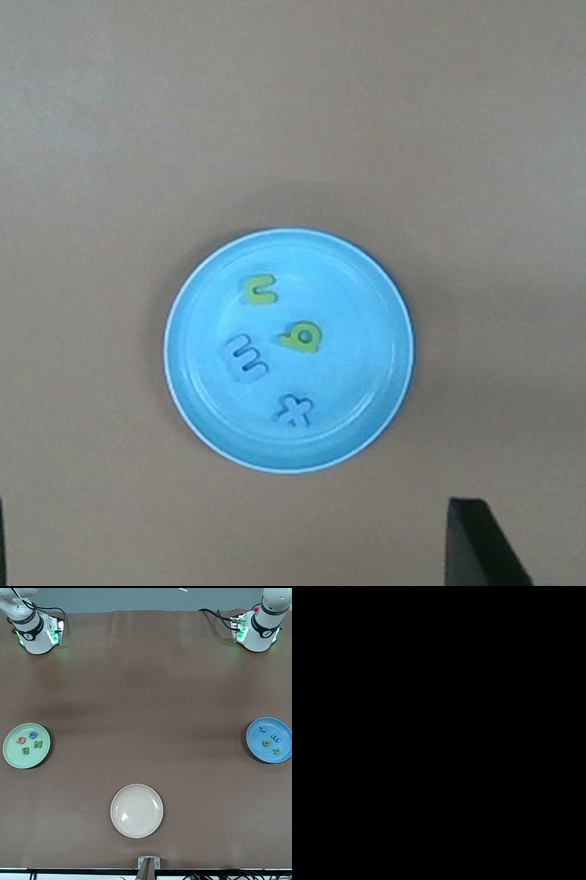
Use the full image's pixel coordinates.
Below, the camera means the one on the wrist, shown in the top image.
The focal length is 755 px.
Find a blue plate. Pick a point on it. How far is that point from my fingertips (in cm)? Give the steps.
Where the fingertips would meet: pixel (225, 541), depth ≈ 16.4 cm
Blue plate: pixel (358, 316), depth ≈ 62.4 cm
Ahead = object depth - fingertip depth = 62.4 - 16.4 = 46.0 cm
Right of the fingertips ≈ 8.1 cm
Down from the fingertips ≈ -1.2 cm
Total distance = √(ahead² + right² + down²) = √(46.0² + 8.1² + (-1.2)²) = 46.7 cm
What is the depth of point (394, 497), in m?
0.645
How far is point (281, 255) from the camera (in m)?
0.614
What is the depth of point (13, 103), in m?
0.605
